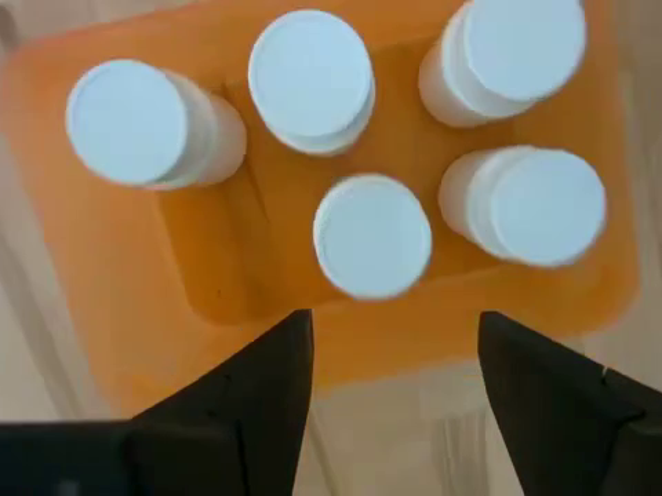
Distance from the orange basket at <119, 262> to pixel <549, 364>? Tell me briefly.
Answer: roughly 198 millimetres
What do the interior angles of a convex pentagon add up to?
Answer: The interior angles of a convex pentagon add up to 540 degrees.
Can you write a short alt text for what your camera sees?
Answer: Gripper above white-lidded containers in an orange bin
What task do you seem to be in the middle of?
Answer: I seem to be picking up or placing white-capped containers in an orange bin.
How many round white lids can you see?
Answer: Five white lids
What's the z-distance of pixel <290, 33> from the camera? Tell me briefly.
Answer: That's 128 millimetres.
